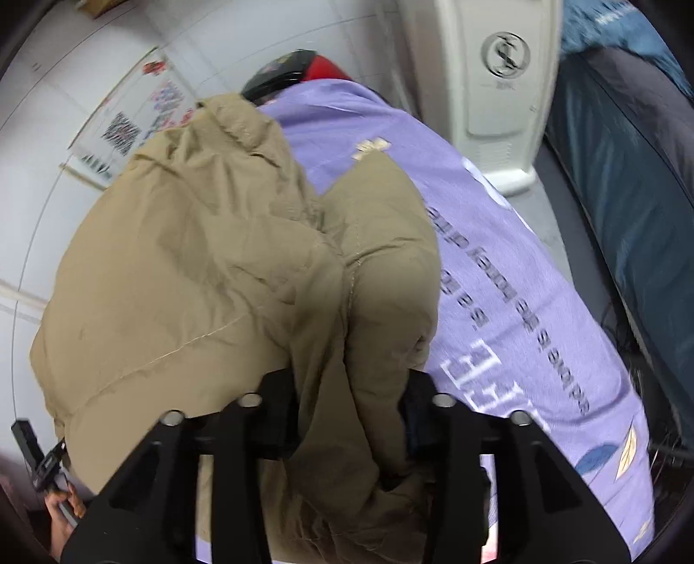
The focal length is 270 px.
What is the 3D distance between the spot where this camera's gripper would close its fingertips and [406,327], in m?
0.05

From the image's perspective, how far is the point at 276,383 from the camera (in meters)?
0.08

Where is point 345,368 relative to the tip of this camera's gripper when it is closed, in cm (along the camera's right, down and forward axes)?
(-0.1, -0.9, -4.5)

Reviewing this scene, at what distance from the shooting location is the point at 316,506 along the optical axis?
2.71 inches

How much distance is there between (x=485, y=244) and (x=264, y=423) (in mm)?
193

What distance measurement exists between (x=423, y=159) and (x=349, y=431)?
0.765ft

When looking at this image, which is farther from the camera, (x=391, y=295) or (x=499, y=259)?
(x=499, y=259)

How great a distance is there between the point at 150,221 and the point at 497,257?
0.23m

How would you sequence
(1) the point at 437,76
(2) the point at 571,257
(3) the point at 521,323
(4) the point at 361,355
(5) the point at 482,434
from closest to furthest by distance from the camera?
(5) the point at 482,434 → (4) the point at 361,355 → (3) the point at 521,323 → (1) the point at 437,76 → (2) the point at 571,257

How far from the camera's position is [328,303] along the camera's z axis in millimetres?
85

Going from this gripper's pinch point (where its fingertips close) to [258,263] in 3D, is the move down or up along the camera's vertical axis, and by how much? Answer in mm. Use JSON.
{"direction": "up", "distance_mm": 44}

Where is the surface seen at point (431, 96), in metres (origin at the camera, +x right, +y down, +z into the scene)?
(0.246, -0.529, 0.594)

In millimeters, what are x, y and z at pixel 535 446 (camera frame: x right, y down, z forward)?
(51, 44, 48)

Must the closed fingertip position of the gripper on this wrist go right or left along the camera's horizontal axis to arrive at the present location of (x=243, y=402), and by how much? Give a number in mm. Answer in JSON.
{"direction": "left", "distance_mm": 32}

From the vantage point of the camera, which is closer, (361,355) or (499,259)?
(361,355)

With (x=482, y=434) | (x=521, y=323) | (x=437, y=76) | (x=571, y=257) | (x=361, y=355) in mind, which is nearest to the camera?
(x=482, y=434)

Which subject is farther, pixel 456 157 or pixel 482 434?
pixel 456 157

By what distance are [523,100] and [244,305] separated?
81.3 cm

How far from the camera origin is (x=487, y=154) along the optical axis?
0.69 meters

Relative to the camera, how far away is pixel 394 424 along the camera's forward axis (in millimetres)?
75

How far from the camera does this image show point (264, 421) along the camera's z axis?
0.07 meters

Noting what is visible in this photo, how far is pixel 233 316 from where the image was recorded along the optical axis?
0.10 metres

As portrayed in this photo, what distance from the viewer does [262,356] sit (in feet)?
0.31

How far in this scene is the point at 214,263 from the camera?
0.10 meters

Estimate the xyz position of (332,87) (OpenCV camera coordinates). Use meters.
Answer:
(-0.015, -0.247, 0.273)

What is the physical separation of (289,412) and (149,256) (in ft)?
0.31

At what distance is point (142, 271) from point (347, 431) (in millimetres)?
111
